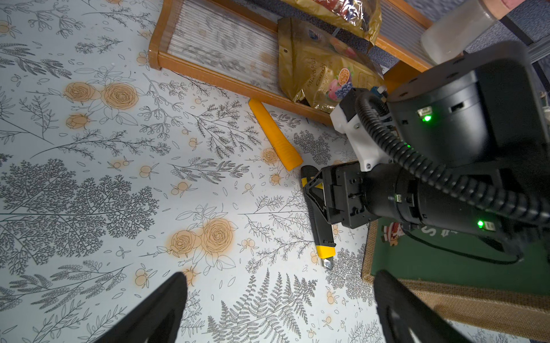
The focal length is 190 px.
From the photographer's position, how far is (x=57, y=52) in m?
0.246

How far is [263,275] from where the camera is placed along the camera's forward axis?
0.266 meters

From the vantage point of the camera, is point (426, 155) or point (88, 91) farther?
point (88, 91)

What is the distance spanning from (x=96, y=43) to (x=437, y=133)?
40.6 cm

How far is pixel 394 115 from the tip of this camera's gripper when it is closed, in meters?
0.120

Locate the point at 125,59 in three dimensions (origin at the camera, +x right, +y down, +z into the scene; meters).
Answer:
(-0.220, -0.150, 0.278)

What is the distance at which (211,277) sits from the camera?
0.241m

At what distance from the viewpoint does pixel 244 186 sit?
0.292 metres

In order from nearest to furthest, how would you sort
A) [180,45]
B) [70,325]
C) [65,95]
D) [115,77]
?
1. [70,325]
2. [65,95]
3. [115,77]
4. [180,45]

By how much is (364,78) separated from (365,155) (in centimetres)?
25.7

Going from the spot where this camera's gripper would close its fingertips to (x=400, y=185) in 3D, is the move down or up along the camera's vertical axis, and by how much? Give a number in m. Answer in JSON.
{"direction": "up", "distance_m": 0.038}

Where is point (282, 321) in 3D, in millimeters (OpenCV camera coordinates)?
(6, 190, 259)

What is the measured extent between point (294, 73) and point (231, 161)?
7.27 inches

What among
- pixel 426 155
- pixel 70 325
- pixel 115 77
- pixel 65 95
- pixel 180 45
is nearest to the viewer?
pixel 426 155

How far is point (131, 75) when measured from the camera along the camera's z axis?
10.80 inches

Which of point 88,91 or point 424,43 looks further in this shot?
point 424,43

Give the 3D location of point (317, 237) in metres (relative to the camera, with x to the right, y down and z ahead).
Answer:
(0.062, 0.099, 0.305)

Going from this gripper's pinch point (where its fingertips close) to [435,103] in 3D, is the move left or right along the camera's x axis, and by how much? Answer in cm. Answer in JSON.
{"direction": "right", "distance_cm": 8.6}

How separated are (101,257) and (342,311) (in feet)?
1.057

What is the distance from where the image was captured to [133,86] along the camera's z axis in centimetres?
27.1

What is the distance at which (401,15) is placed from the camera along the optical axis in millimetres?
341

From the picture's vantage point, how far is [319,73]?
0.345 m

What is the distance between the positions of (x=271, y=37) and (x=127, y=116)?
0.310 meters

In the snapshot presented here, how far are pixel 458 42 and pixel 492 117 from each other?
0.303m

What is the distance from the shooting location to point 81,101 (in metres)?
0.241

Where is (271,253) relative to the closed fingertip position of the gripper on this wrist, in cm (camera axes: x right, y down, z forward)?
(-1.0, 6.2, 18.4)

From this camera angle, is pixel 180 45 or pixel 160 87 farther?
pixel 180 45
